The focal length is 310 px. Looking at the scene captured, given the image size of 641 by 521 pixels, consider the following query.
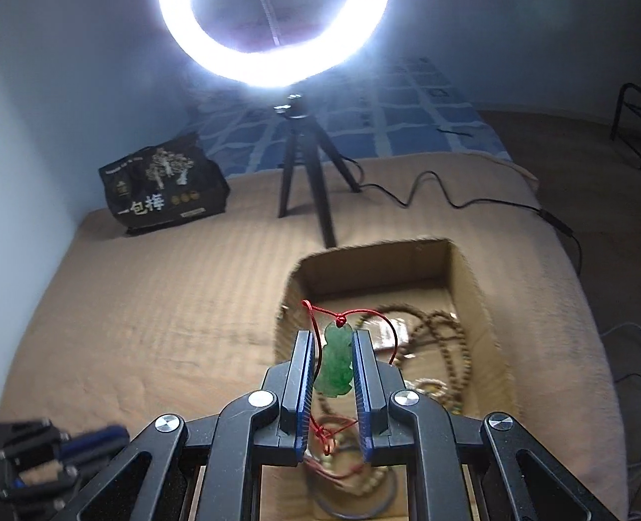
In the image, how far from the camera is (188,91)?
0.976 metres

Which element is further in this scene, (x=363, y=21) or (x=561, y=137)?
(x=561, y=137)

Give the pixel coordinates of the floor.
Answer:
[599, 261]

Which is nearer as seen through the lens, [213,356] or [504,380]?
[504,380]

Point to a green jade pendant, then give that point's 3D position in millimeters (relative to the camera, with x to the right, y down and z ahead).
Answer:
[335,366], at (6, 43, 120)

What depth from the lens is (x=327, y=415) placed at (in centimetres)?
24.9

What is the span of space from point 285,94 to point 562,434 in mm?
466

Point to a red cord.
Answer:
(341, 320)

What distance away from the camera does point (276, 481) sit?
22.3 cm

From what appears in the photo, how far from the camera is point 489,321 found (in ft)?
0.727

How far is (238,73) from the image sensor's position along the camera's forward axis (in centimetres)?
29.9

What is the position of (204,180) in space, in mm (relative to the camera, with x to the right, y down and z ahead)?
(-193, -133, 476)

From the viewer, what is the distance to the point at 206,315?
0.370 metres

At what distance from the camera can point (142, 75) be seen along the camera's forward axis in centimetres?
78.8

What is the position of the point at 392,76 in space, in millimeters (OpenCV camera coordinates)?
(259, -672, 963)

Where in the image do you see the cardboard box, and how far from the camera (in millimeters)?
[482,313], 233 millimeters

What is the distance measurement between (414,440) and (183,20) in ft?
1.353

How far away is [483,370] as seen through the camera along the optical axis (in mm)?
228

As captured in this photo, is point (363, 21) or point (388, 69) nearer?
point (363, 21)

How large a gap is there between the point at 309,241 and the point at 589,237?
0.901 metres

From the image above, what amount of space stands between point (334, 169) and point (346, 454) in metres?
0.456
